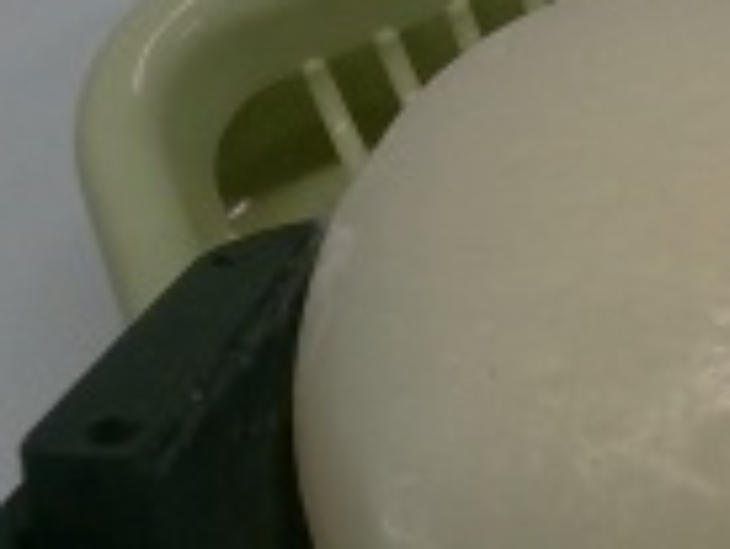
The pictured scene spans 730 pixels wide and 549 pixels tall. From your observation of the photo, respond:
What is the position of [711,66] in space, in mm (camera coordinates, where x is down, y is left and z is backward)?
(-14, -23, -73)

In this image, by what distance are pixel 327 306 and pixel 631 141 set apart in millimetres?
22

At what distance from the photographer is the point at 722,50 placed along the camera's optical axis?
0.074m

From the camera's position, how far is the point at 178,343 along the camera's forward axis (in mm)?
79

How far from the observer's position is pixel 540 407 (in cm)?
6.6

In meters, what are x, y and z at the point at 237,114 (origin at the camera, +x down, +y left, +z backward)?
(-0.018, 0.013, -0.131)

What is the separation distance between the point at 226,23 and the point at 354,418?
0.211 ft

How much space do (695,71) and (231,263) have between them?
37 millimetres

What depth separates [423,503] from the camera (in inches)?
2.66

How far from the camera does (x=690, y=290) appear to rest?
0.217ft

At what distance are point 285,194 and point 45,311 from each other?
3.3cm

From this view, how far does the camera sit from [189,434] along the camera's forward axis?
7.1cm

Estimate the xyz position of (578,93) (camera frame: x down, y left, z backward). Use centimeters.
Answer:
(-1.2, -1.4, -7.5)

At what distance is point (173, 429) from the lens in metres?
0.071

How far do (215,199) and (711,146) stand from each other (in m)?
0.067

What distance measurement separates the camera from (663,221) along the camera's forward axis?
6.8 centimetres

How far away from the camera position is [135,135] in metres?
0.120
